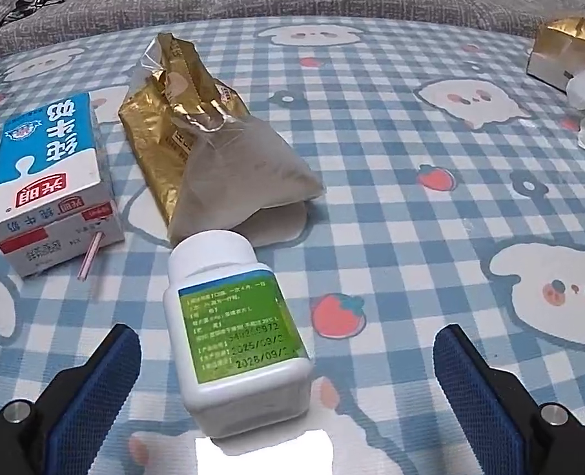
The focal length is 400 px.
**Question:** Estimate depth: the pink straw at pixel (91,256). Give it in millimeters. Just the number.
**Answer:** 170

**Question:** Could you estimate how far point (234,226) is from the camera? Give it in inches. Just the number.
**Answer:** 7.3

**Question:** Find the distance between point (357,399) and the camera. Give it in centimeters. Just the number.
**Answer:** 14.4

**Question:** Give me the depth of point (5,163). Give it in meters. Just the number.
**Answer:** 0.179

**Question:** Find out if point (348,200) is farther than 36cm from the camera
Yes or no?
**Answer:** no

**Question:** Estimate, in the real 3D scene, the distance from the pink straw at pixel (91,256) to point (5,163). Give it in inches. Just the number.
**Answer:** 3.3

